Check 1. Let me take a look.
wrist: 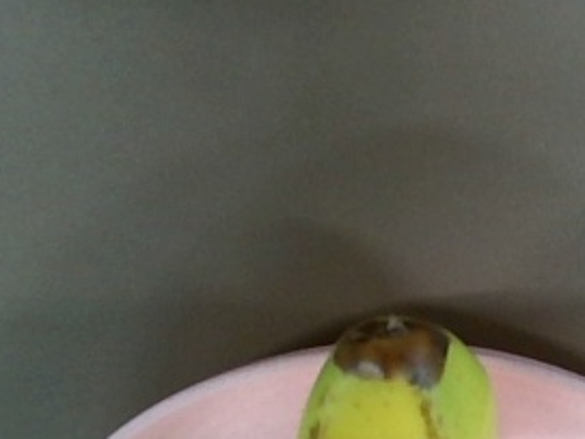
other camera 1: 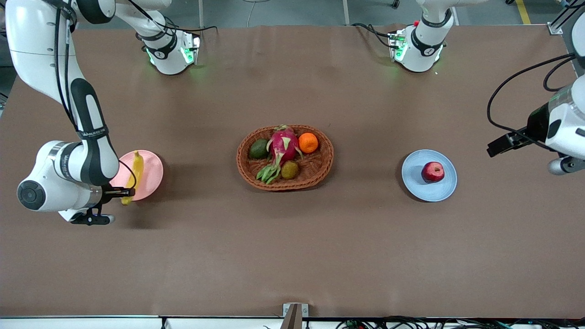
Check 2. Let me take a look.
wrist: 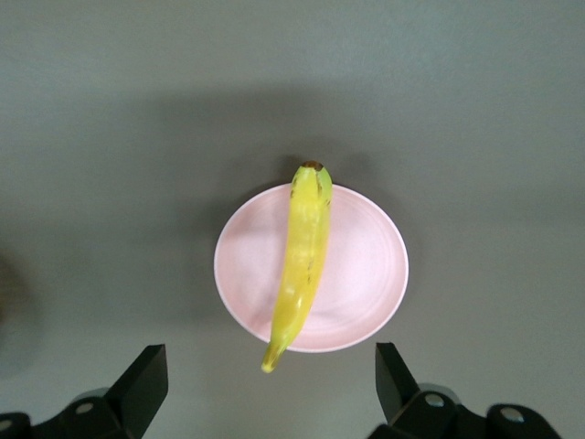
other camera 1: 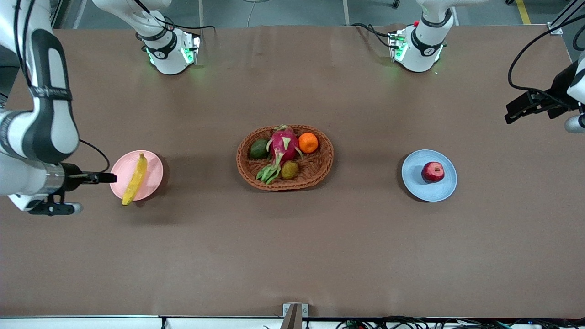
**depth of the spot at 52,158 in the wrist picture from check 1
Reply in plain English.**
The camera is 20 centimetres from the spot at 52,158 in the wrist picture from check 1.

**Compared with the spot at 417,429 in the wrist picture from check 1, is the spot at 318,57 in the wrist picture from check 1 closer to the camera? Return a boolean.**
false

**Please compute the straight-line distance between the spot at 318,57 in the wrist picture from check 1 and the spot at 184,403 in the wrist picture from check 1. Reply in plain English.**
8 centimetres

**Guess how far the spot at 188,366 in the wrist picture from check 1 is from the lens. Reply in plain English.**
I'd estimate 21 centimetres.

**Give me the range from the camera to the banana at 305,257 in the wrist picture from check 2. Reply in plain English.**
About 31 centimetres from the camera.

